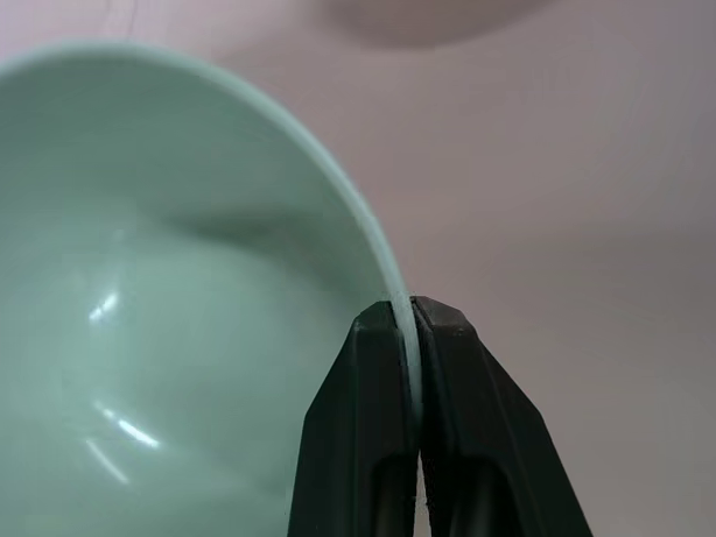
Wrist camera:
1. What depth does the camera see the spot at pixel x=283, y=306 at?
Approximately 4.7in.
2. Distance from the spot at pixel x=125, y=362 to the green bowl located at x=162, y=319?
Approximately 0.7in.
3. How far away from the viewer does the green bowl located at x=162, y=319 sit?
Approximately 5.1in.
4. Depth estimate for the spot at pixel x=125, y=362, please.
Approximately 5.2in.
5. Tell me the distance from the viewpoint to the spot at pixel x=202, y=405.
Approximately 5.0in.
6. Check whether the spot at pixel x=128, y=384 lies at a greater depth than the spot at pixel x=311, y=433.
Yep.
